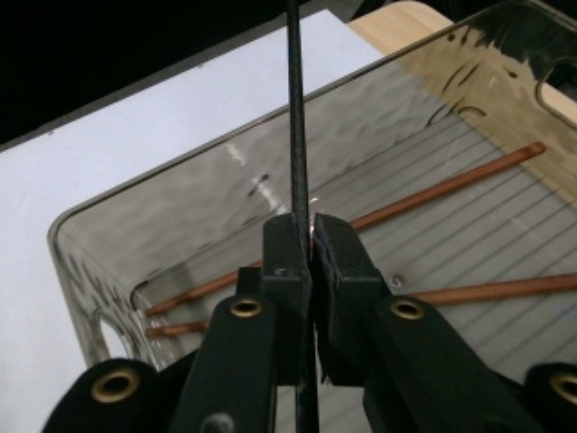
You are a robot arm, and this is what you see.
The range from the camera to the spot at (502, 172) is 24.4 cm.
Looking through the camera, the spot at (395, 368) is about 6.1 cm away.
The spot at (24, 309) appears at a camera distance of 21.4 cm.
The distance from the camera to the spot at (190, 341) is 19.8 cm.
